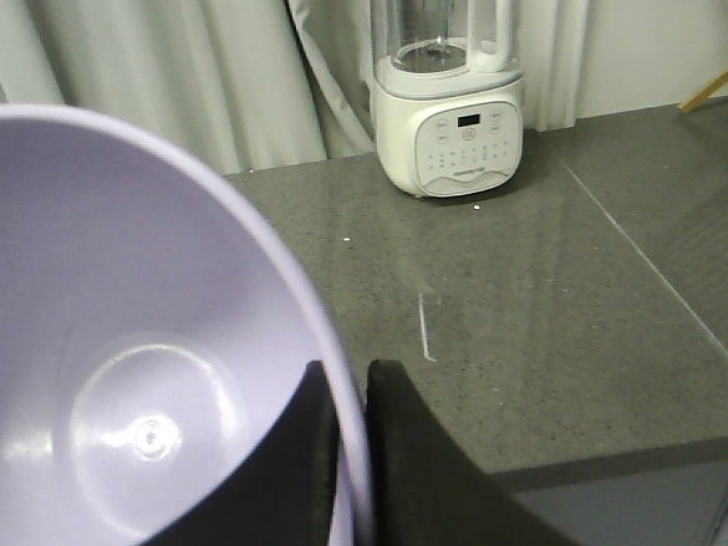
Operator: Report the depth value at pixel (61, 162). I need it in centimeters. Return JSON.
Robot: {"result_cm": 13.6}
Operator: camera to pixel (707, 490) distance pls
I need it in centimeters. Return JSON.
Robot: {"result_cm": 63.4}
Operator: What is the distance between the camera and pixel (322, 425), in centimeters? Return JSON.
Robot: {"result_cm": 9.0}
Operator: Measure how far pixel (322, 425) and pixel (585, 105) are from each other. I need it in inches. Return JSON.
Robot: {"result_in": 41.8}
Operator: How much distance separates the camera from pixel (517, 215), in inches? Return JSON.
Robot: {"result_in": 32.9}
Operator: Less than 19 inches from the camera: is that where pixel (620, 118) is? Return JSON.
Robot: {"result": false}
